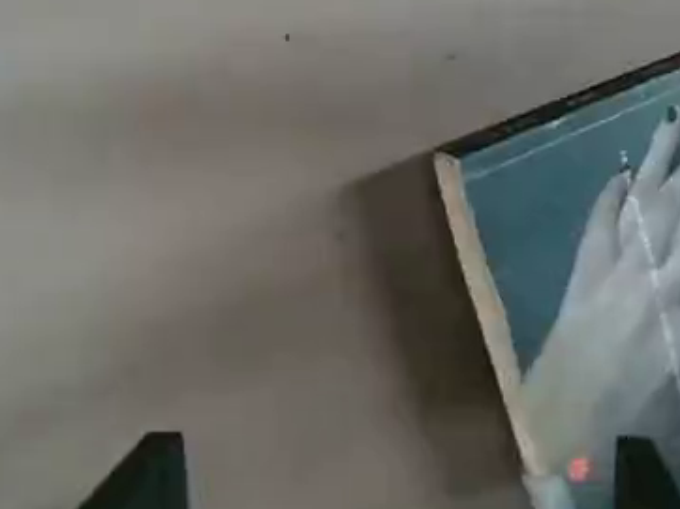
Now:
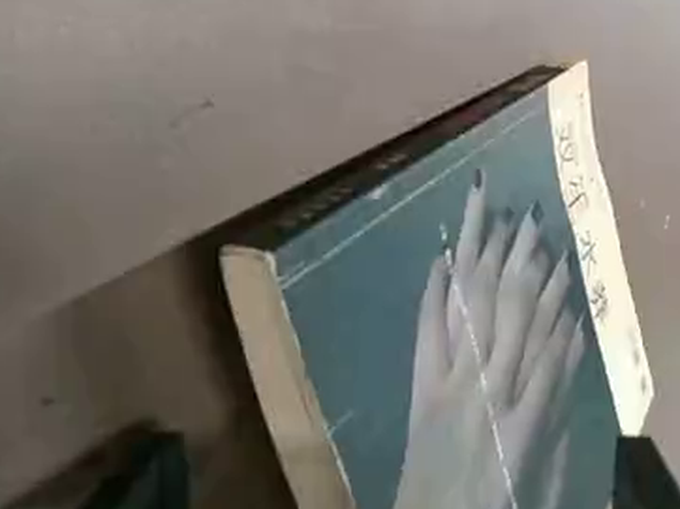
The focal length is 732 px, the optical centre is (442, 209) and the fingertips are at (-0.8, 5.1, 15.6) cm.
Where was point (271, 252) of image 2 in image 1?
[457, 158]
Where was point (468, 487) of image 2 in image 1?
[622, 355]
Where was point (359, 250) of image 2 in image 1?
[532, 164]
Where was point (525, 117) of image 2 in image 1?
out of view
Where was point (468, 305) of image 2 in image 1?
[645, 215]
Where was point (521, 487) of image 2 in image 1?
out of view
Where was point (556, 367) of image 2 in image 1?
out of view
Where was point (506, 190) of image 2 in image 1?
out of view
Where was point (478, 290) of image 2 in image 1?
[658, 205]
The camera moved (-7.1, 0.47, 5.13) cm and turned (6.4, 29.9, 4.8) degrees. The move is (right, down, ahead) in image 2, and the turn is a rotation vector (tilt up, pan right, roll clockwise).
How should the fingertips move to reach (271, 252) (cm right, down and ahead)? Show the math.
Match in image 1: (457, 158)
Lens distortion: small
Without the rotation = (457, 158) rotated by (-6.4, -29.9, -4.8) degrees = (40, 257)
Disparity in x = 40 − 271 = -231 px
Pixels from centre = 40 − 442 = -402 px
Depth = (focal length × move right − pixels from centre × move ahead) / disparity = (732 × (-7.1) − (-402) × 5.13) / (-231) = (-5197.2 − (-2062.26)) / (-231) = -3134.94 / (-231) = 13.6 cm
Right of the camera = (x − centre x) × depth / focal length = (271 − 442) × 13.6 / 732 = -3.2 cm
Down from the camera = (y − centre y) × depth / focal length = (252 − 209) × 13.6 / 732 = 0.8 cm
From the fingertips = (right, down, depth) − fingertips = (-3.2, 0.8, 13.6) − (-0.8, 5.1, 15.6) = (-2.4, -4.3, -2.0) cm
Is that point where the fingertips would close? no
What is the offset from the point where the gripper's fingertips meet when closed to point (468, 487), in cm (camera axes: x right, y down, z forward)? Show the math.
Match in image 1: (622, 355)
Lens distortion: small
Without the rotation = (622, 355) rotated by (-6.4, -29.9, -4.8) degrees = (247, 446)
Disparity in x = 247 − 468 = -221 px
Pixels from centre = 247 − 442 = -195 px
Depth = (focal length × move right − pixels from centre × move ahead) / disparity = (732 × (-7.1) − (-195) × 5.13) / (-221) = (-5197.2 − (-1000.35)) / (-221) = -4196.85 / (-221) = 19.0 cm
Right of the camera = (x − centre x) × depth / focal length = (468 − 442) × 19.0 / 732 = 0.7 cm
Down from the camera = (y − centre y) × depth / focal length = (487 − 209) × 19.0 / 732 = 7.2 cm
From the fingertips = (right, down, depth) − fingertips = (0.7, 7.2, 19.0) − (-0.8, 5.1, 15.6) = (1.5, 2.1, 3.4) cm
Is that point where the fingertips would close? no
